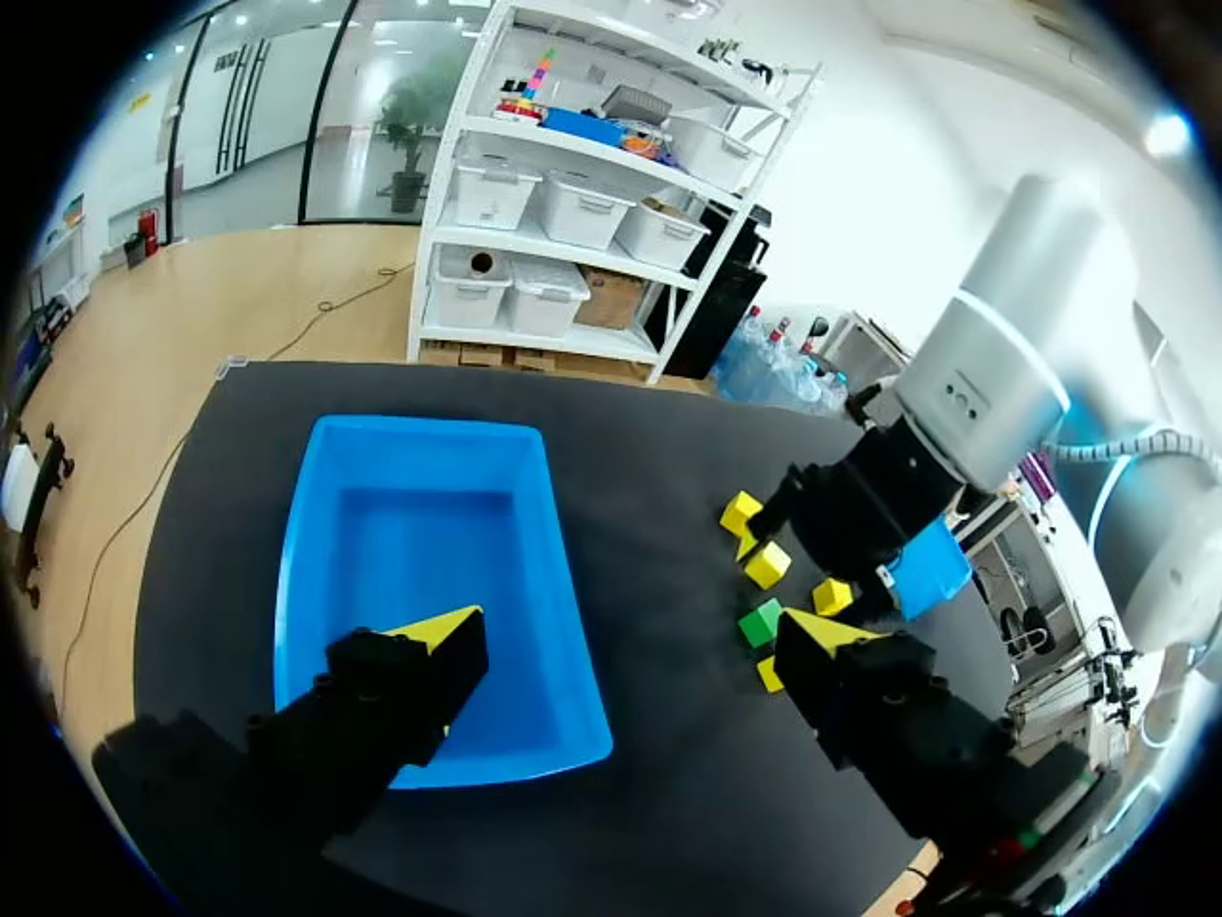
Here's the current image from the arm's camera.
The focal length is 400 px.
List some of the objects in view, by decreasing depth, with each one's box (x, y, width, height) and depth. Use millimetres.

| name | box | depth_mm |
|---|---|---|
| plastic water bottle | [726, 319, 64, 82] | 1991 |
| plastic water bottle | [710, 306, 56, 74] | 1970 |
| white storage shelf | [420, 309, 239, 56] | 1804 |
| clear plastic storage bin | [508, 256, 82, 82] | 1410 |
| clear plastic storage bin | [617, 199, 93, 72] | 1339 |
| clear plastic storage bin | [428, 246, 84, 81] | 1289 |
| white storage shelf | [432, 204, 265, 86] | 1191 |
| clear plastic storage bin | [542, 170, 92, 80] | 1186 |
| clear plastic storage bin | [666, 117, 96, 76] | 1119 |
| white storage shelf | [464, 115, 277, 95] | 1053 |
| clear plastic storage bin | [453, 155, 89, 74] | 1044 |
| yellow cube | [720, 491, 42, 48] | 393 |
| yellow cube | [811, 577, 42, 40] | 365 |
| yellow cube | [745, 543, 45, 45] | 357 |
| green cube | [739, 598, 44, 50] | 311 |
| blue plastic tray | [273, 416, 340, 373] | 267 |

